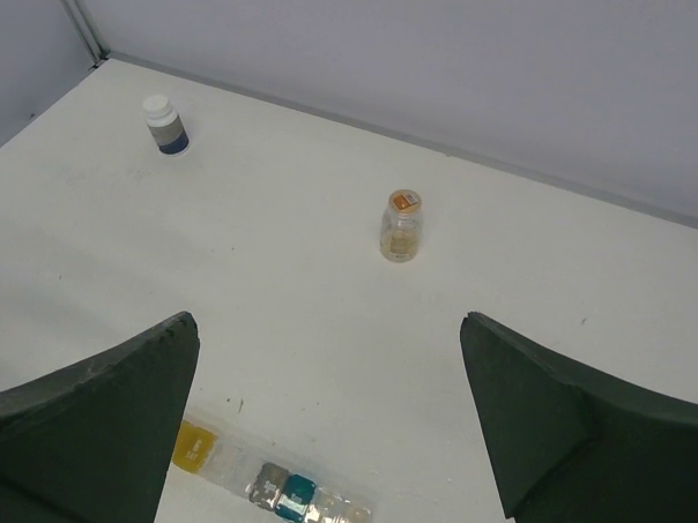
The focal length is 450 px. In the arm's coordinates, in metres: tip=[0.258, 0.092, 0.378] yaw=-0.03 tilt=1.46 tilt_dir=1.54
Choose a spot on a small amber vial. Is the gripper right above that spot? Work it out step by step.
Small amber vial: at (398, 245)
Where the gripper would land: (350, 479)
Gap right in the image ≈ 0.066 m
Gap up in the image ≈ 0.263 m
Image right, in the arm's axes = (cos(yaw), sin(yaw)) = (cos(-0.03), sin(-0.03)) = (1.000, -0.030)
Image up, in the arm's axes = (-sin(yaw), cos(yaw)) = (0.030, 1.000)
Move = gap right × image right + gap up × image up = 0.066 × (1.000, -0.030) + 0.263 × (0.030, 1.000) = (0.074, 0.261) m
Goal = tip + move = (0.258, 0.092) + (0.074, 0.261) = (0.332, 0.353) m
Distance to move = √(0.074² + 0.261²) = 0.271 m
Lined up (within 0.02 m)? 0.271 ≥ 0.02, so no
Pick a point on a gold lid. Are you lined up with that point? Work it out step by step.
Gold lid: at (406, 202)
Where the gripper would land: (350, 479)
Gap right in the image ≈ 0.073 m
Gap up in the image ≈ 0.281 m
Image right, in the arm's axes = (cos(yaw), sin(yaw)) = (cos(-0.03), sin(-0.03)) = (1.000, -0.030)
Image up, in the arm's axes = (-sin(yaw), cos(yaw)) = (0.030, 1.000)
Move = gap right × image right + gap up × image up = 0.073 × (1.000, -0.030) + 0.281 × (0.030, 1.000) = (0.081, 0.279) m
Goal = tip + move = (0.258, 0.092) + (0.081, 0.279) = (0.339, 0.371) m
Distance to move = √(0.081² + 0.279²) = 0.291 m
Lined up (within 0.02 m)? 0.291 ≥ 0.02, so no
